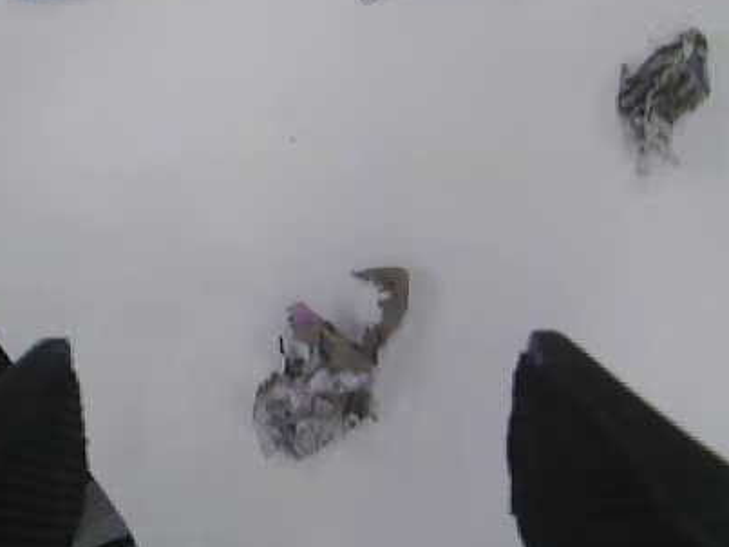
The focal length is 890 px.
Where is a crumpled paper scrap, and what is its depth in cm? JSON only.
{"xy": [331, 374], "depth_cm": 29.7}
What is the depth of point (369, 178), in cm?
32.0
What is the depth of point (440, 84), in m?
0.320
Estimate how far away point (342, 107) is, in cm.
32.3
